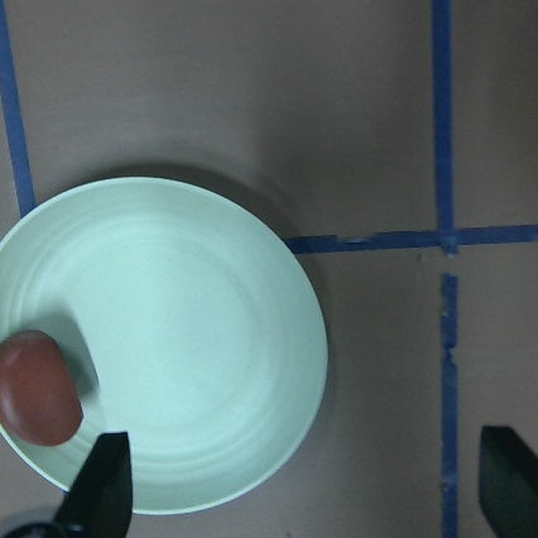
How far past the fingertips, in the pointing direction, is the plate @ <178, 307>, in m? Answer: 0.187
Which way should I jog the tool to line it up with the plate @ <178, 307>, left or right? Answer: left
